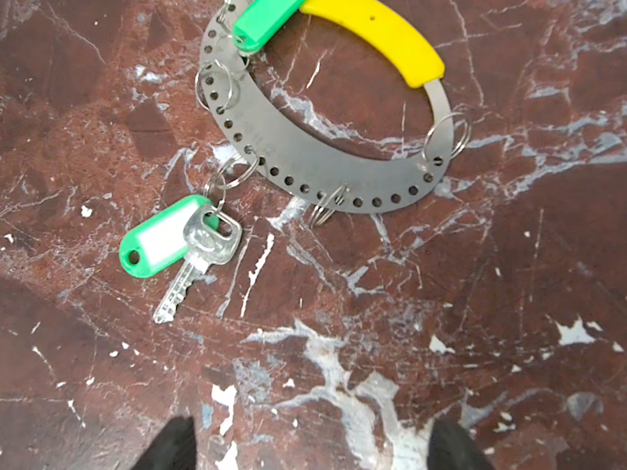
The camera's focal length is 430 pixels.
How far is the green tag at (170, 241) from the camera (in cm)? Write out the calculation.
Real span ≈ 2.3 cm
Edge pixels: (155, 214), (181, 259)
Span in the image = √((181 - 155)² + (259 - 214)²) = 52 px
Distance from the camera = focal length × real span / span in the image = 430 × 2.3 / 52 = 19.0 cm
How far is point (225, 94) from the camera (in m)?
0.209
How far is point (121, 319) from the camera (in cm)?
19.5
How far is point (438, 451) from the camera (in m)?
0.086
